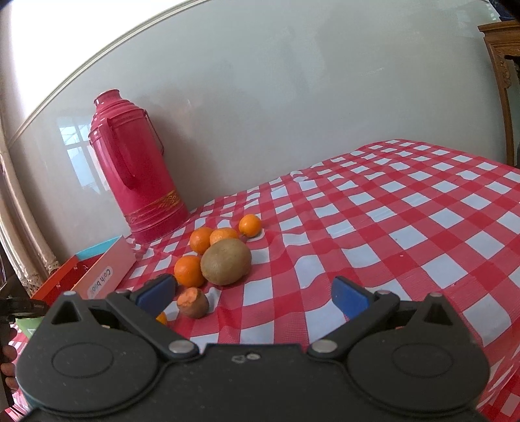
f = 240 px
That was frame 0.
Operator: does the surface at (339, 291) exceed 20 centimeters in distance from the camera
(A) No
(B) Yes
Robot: A
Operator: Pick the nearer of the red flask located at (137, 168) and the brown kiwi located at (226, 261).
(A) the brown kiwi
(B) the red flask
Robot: A
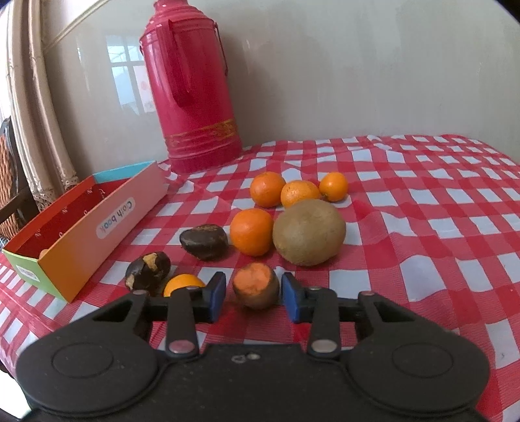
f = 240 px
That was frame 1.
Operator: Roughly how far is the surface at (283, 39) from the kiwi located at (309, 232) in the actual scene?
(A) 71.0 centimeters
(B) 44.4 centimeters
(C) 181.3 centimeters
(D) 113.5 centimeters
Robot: B
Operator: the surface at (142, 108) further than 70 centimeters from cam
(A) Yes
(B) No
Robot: B
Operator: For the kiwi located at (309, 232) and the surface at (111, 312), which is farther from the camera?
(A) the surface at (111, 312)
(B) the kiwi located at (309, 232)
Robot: B
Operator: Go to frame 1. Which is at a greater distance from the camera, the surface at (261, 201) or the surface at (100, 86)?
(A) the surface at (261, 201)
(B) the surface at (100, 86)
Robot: B
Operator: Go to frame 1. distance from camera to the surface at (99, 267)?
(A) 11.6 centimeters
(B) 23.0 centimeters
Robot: B
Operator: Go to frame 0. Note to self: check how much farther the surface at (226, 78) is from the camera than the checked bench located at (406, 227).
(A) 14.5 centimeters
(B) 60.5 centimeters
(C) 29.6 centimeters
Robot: C
